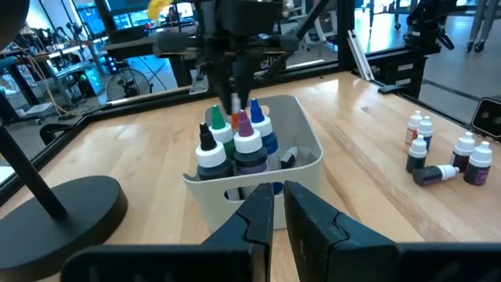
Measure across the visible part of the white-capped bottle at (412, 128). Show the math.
Actual span ≈ 4.9 cm
Opposite edges: (408, 144), (418, 110)
Span in pixels = sqrt((418 - 408)^2 + (144 - 110)^2) = 35 px
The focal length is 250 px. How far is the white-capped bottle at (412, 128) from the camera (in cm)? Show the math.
Depth = focal length * actual span / span in pixels = 250 * 4.9 / 35 = 35.0 cm
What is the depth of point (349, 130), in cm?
42.4
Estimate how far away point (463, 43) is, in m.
3.659
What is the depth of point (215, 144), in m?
0.242
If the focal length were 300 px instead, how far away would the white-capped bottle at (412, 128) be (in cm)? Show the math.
Depth = focal length * actual span / span in pixels = 300 * 4.9 / 35 = 42.0 cm
